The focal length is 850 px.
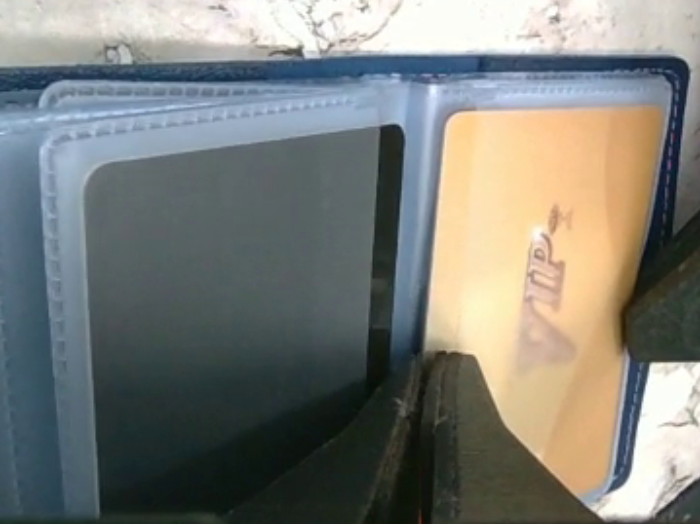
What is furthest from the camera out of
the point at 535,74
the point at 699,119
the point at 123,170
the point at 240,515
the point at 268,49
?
the point at 699,119

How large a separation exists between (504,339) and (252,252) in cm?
5.8

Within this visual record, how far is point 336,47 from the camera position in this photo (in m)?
0.128

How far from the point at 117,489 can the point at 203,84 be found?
0.173 ft

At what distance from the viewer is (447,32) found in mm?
137

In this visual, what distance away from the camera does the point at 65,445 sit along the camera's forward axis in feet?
0.345

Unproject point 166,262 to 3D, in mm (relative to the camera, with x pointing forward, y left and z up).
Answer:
(107, 22, 0)

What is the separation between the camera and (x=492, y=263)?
0.482 ft

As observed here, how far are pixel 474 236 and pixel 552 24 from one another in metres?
0.042

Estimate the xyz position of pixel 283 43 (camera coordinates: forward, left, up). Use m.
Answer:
(0.123, 0.009, 0.031)

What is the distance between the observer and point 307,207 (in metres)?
0.121

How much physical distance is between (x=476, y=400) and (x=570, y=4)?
0.256 ft

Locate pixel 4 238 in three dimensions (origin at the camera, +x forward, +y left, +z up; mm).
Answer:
(100, 38, 3)

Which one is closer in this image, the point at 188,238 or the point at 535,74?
the point at 188,238

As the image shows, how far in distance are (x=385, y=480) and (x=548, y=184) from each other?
0.078 meters

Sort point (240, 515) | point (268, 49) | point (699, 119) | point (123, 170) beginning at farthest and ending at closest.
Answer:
point (699, 119), point (268, 49), point (123, 170), point (240, 515)

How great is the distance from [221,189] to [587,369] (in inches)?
3.73

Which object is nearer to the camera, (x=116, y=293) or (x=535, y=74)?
(x=116, y=293)

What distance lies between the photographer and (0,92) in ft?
0.344

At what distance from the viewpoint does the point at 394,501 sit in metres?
0.082

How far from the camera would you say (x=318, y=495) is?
0.277 ft

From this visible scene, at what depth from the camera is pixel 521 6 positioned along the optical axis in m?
0.144

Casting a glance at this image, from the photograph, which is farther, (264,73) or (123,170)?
(264,73)
